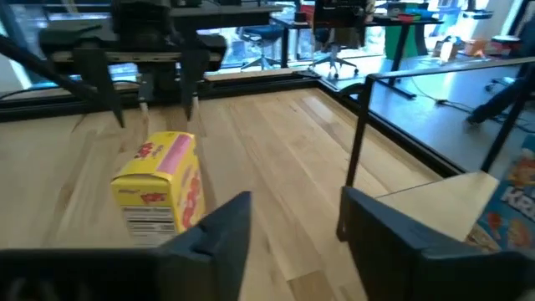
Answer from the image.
Sliding the camera sideways to get the yellow box at (156, 186) out of the shot quickest, which way should it move, right or left? Format: JSON
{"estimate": "right"}

To push the yellow box at (156, 186) off the farther of the photo's left and right edges, which side of it do I poke, left or right? Format: JSON
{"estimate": "left"}

